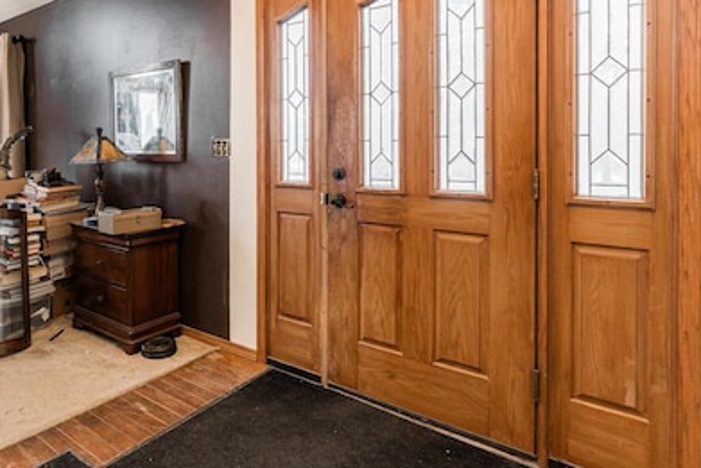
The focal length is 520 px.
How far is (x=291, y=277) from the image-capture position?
2722mm

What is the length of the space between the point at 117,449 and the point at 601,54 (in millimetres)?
2309

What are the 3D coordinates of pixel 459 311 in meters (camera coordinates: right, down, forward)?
(0.43, 0.30, 2.26)

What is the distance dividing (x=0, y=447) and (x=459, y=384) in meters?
1.84

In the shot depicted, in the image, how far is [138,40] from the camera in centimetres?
327

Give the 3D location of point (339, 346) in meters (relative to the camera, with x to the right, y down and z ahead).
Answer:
(-0.07, 0.53, 2.59)

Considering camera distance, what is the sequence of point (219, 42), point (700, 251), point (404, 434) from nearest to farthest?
point (700, 251) < point (404, 434) < point (219, 42)

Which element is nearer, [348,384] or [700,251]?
[700,251]

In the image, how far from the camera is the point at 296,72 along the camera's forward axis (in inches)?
101

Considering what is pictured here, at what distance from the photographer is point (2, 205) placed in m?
3.18

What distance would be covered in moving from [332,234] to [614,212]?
117 centimetres

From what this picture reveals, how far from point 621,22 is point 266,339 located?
7.02 ft

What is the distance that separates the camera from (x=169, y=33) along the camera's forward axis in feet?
10.1

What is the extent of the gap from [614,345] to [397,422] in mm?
913

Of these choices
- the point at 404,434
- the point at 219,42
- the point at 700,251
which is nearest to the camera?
the point at 700,251

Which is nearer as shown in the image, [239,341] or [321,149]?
[321,149]

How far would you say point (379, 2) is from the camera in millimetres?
2264

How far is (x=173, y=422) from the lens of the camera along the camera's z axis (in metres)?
2.26

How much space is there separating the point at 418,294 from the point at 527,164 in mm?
718

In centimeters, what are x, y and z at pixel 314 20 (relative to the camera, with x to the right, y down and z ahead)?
(-18, -104, 243)

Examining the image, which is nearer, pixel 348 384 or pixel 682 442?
pixel 682 442

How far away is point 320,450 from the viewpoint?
2127 millimetres

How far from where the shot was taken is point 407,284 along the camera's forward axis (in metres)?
2.36
